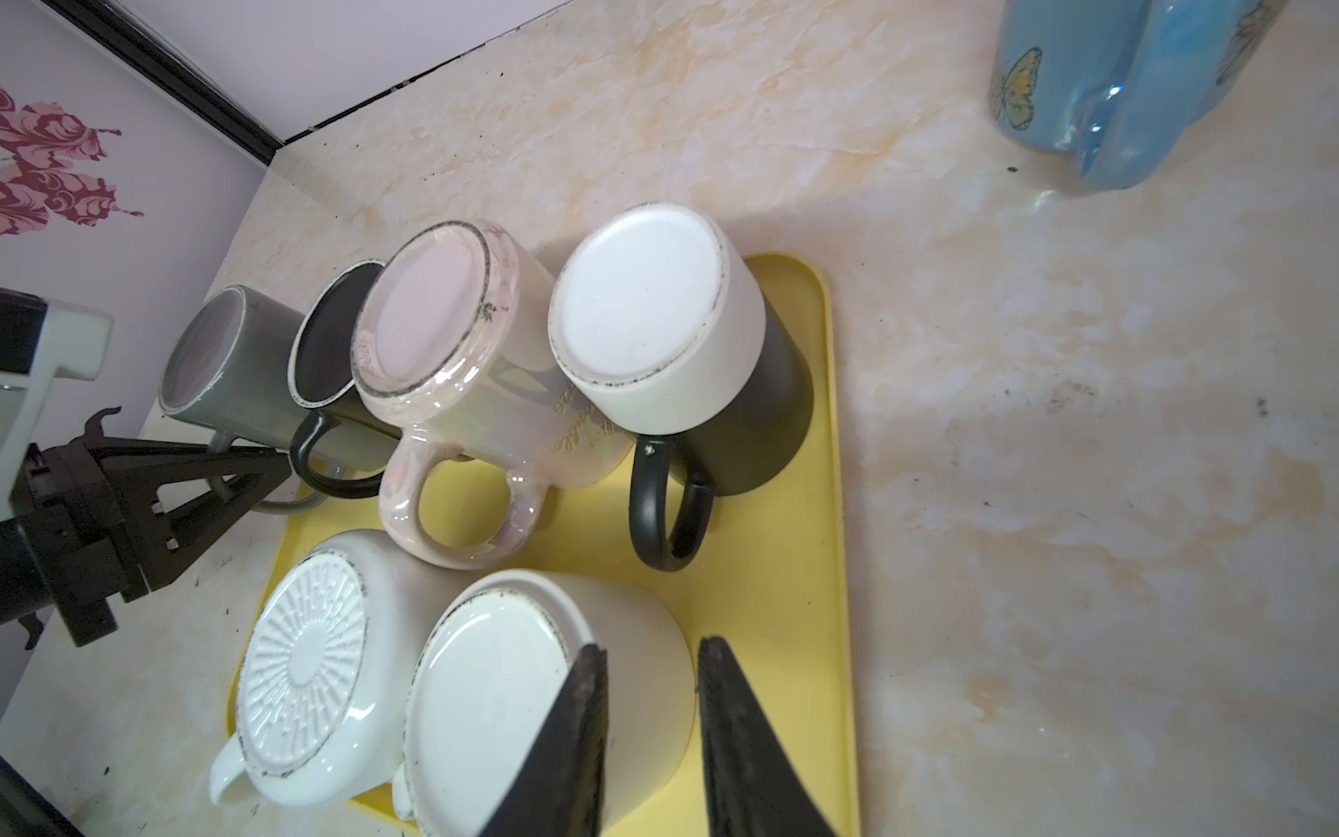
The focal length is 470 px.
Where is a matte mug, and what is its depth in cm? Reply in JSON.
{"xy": [653, 311], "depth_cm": 15.0}
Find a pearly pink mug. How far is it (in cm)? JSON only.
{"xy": [448, 340], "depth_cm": 16.5}
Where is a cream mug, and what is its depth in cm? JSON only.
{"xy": [492, 696], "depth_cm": 15.1}
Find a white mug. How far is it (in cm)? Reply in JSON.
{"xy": [304, 646], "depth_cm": 18.7}
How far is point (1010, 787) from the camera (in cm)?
15.2
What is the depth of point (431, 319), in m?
0.17
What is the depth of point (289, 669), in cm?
18.5
